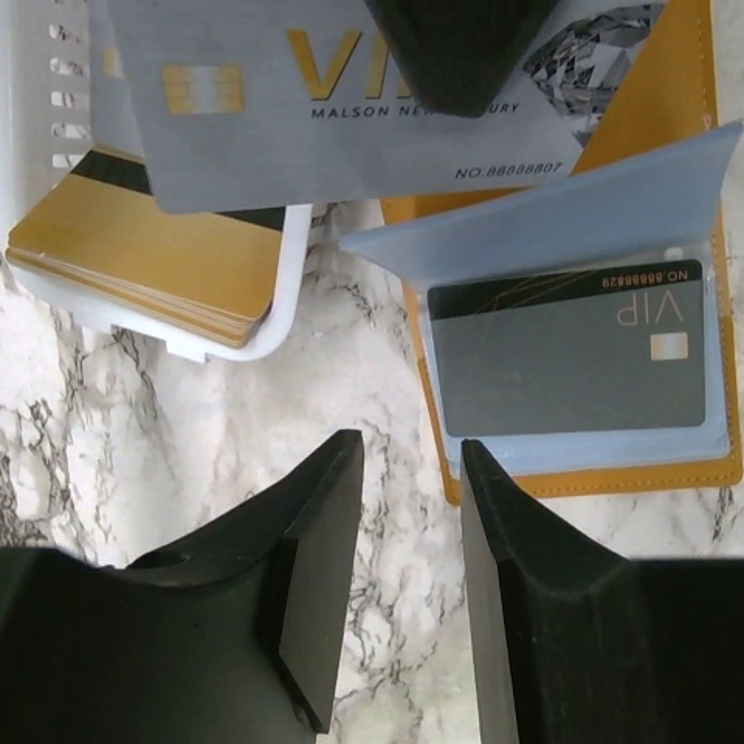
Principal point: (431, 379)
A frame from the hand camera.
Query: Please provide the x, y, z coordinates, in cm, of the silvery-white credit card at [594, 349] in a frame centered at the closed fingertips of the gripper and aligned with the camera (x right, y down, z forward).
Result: [5.8, -2.8, 4.5]
